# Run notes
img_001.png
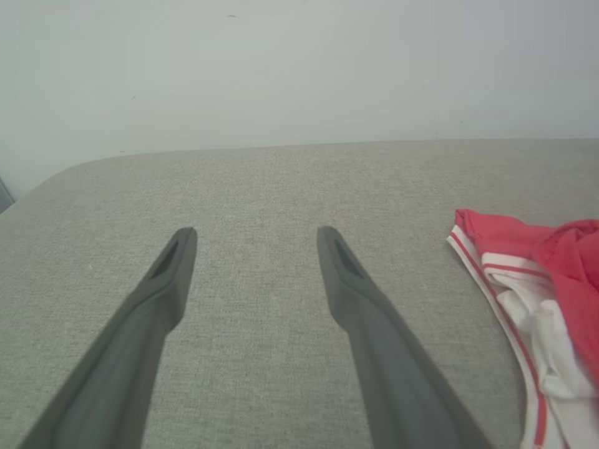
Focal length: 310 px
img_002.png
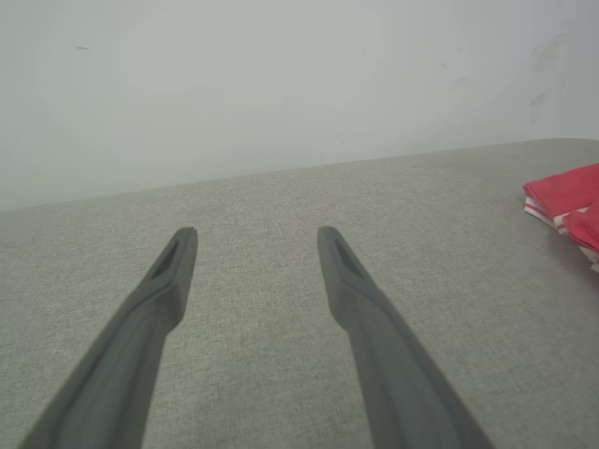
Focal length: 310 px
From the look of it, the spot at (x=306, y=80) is 20.2 inches from the camera.
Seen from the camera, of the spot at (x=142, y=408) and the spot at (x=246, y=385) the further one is the spot at (x=246, y=385).
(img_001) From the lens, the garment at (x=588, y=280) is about 6.6 inches away.
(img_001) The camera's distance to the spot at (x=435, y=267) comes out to 9.3 inches.
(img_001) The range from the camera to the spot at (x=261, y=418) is 6.4 inches.
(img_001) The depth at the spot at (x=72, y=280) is 9.1 inches.
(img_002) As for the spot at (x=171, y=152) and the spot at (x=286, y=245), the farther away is the spot at (x=171, y=152).
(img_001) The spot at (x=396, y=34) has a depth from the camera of 19.9 inches.
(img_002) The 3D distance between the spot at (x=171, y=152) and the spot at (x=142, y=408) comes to 20.3 inches.
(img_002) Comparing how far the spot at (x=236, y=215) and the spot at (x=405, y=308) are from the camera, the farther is the spot at (x=236, y=215).
